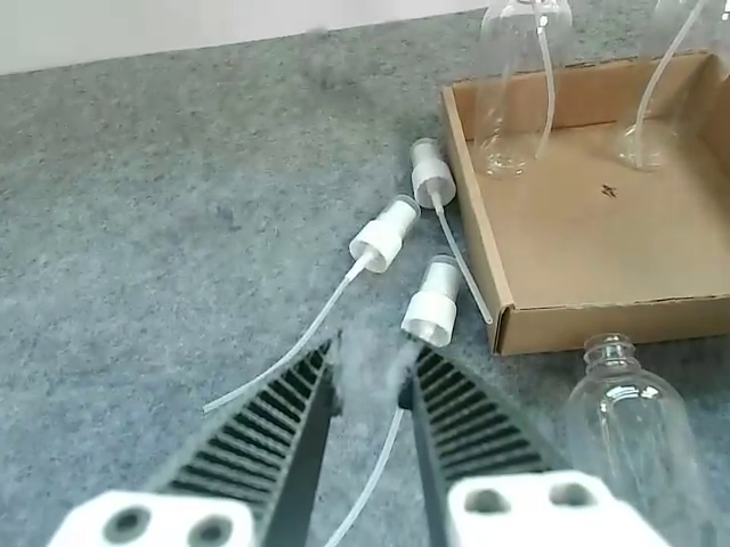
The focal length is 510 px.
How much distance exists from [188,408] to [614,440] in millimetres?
185

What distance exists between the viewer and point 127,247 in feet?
0.98

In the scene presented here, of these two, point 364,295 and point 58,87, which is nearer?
point 364,295

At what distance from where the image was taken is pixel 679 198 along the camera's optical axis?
0.911 ft

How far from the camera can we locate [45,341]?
0.27 meters

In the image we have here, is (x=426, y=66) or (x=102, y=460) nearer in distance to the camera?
(x=102, y=460)

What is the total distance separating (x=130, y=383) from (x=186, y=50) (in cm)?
29.2

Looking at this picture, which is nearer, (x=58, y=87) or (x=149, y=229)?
(x=149, y=229)

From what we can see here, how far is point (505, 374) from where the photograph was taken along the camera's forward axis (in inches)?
9.16

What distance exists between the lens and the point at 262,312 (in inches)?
10.42

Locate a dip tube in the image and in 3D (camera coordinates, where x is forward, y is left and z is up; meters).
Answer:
(382,457), at (0.216, -0.008, -0.077)

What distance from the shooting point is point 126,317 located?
27.2cm

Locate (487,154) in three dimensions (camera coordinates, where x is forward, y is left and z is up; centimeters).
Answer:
(30.7, -7.4, 7.1)

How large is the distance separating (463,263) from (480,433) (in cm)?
17.9

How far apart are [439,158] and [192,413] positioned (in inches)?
7.29

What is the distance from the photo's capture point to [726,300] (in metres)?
0.20

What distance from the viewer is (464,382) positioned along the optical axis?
110 mm

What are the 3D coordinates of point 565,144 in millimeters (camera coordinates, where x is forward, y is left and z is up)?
(309, -120, 77)
